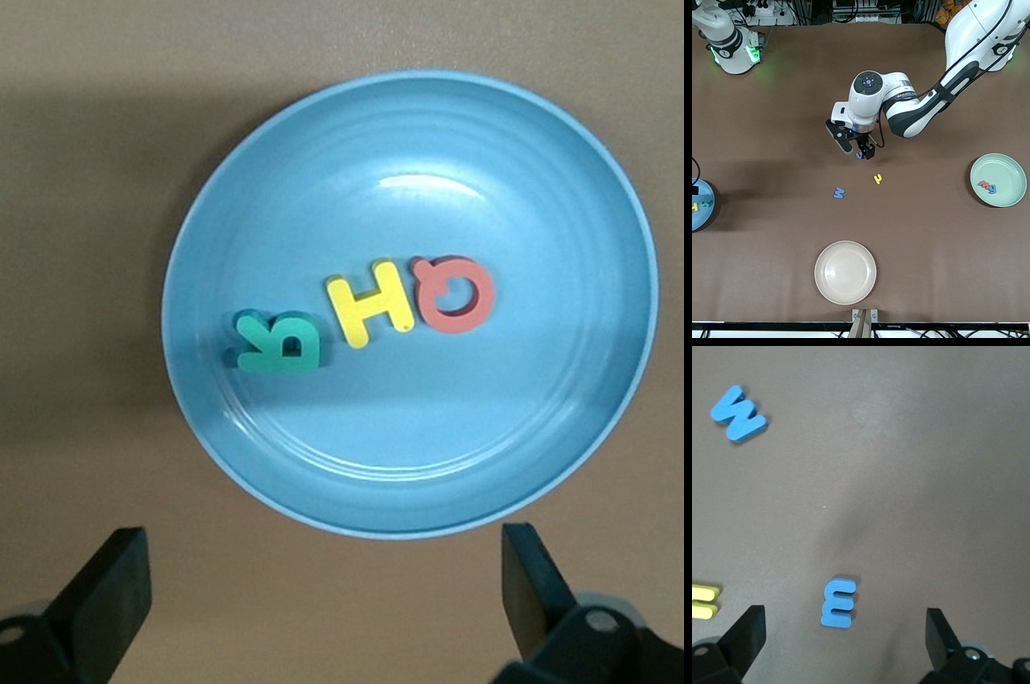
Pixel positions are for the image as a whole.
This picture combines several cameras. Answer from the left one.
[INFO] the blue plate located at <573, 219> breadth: 19cm
